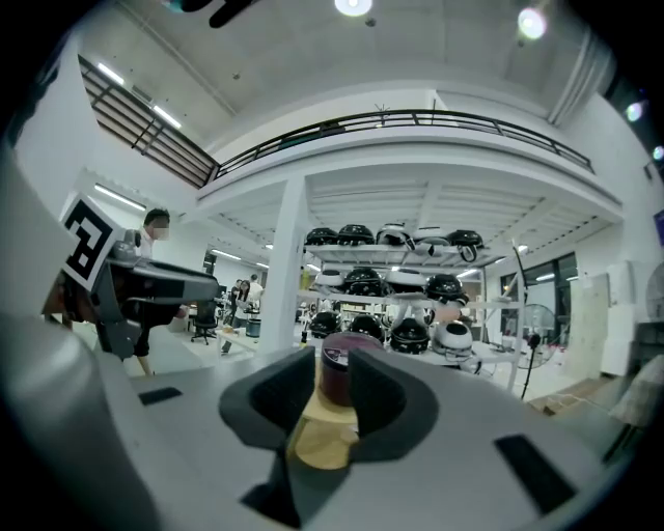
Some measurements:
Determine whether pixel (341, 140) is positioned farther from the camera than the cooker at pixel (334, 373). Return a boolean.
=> True
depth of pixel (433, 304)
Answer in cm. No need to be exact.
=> 100 centimeters.
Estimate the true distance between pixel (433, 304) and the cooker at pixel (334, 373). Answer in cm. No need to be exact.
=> 91 centimeters.
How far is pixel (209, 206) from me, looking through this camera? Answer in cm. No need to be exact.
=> 212 centimeters.
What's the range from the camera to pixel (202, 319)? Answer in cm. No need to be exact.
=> 295 centimeters.
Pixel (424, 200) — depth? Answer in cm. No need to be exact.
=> 187 centimeters.
